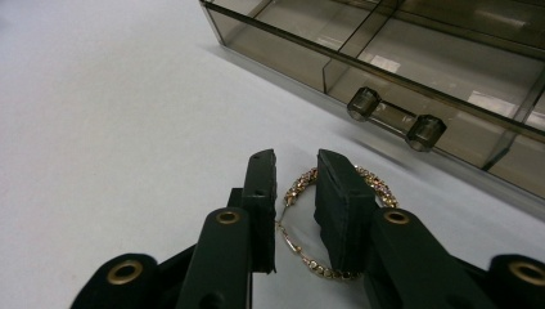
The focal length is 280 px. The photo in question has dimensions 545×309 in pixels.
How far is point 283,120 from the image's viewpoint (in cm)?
13.5

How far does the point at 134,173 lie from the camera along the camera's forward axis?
13.8cm

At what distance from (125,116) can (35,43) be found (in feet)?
0.456

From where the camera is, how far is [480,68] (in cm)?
12.5

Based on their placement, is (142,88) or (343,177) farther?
(142,88)

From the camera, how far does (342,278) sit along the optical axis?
9.7cm

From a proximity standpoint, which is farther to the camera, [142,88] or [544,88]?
[142,88]

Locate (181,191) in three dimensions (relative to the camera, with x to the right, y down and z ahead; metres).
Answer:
(-0.041, 0.017, 0.127)

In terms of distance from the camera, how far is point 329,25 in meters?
0.159

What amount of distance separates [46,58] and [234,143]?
17.9 cm

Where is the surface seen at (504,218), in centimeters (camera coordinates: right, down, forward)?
(8.0, 2.2, 9.6)

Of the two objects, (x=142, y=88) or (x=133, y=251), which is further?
(x=142, y=88)

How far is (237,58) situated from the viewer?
162mm

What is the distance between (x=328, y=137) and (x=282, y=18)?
0.089 metres

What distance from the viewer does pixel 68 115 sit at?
0.557ft

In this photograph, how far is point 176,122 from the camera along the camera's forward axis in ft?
0.485

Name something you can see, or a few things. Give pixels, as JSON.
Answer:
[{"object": "gold beaded hoop", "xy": [293, 245]}]

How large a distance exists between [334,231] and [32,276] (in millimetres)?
135
